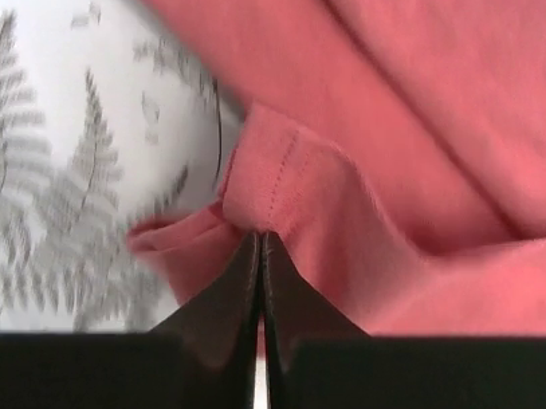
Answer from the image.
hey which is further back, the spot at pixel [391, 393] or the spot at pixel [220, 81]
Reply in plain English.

I'd go with the spot at pixel [220, 81].

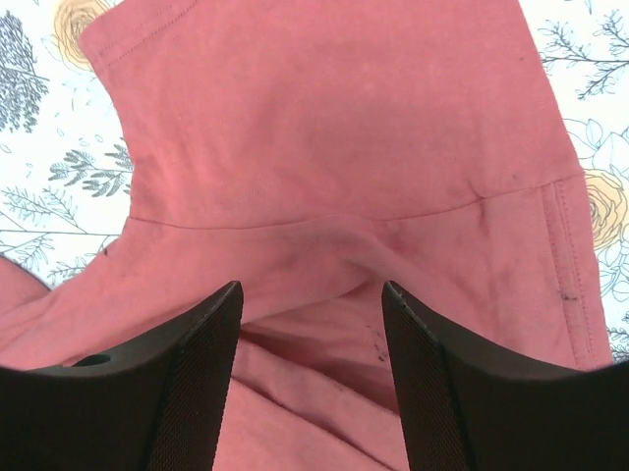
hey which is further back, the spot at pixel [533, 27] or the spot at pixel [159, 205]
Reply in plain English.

I'd go with the spot at pixel [159, 205].

